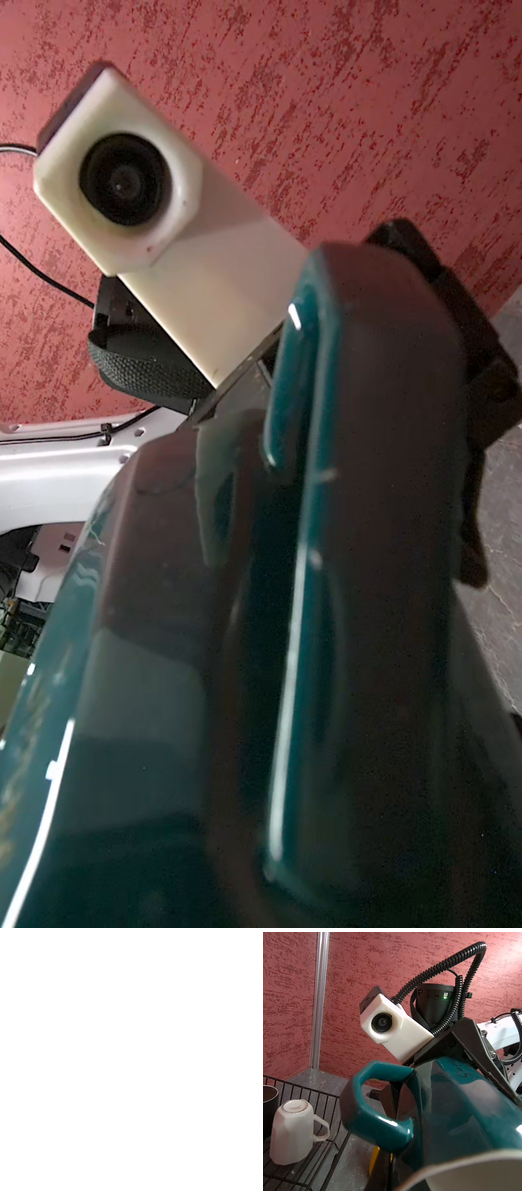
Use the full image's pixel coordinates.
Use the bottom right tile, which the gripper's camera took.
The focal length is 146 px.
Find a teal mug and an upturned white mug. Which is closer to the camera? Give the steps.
Teal mug: at (470, 1122), depth ~ 5.5 cm
Upturned white mug: at (291, 1132), depth ~ 29.8 cm
Compare the depths: 5.5 < 29.8
Closer to the camera: teal mug
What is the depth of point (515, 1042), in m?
0.32
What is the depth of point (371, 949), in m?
0.65
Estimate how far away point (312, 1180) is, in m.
0.32
